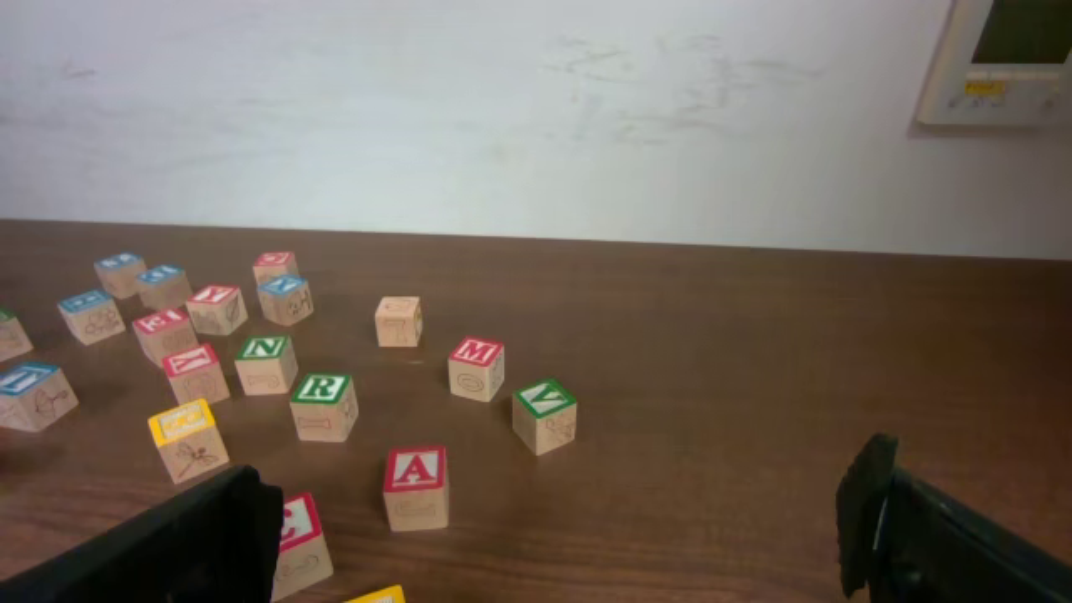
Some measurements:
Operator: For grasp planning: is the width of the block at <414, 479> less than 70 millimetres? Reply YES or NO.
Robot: YES
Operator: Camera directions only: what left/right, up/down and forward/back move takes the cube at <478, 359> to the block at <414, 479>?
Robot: 24 millimetres left / 52 millimetres down / 91 millimetres back
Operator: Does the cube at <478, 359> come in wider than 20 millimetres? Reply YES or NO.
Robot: YES
